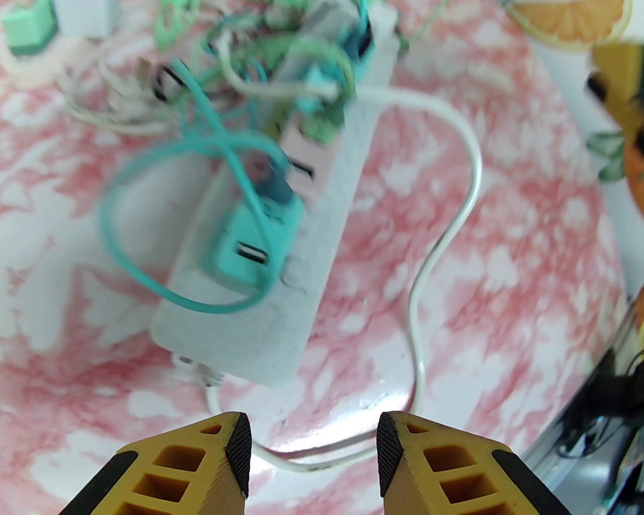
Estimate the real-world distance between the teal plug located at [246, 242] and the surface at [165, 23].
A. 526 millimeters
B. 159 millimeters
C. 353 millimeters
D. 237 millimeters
D
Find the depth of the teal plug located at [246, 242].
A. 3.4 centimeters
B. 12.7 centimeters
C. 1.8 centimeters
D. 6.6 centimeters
B
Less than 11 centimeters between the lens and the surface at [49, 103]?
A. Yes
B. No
B
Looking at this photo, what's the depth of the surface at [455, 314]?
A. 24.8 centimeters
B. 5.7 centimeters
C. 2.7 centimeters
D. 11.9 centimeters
A
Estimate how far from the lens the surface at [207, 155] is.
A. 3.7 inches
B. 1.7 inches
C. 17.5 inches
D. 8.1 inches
D
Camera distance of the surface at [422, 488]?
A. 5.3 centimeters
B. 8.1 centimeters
A
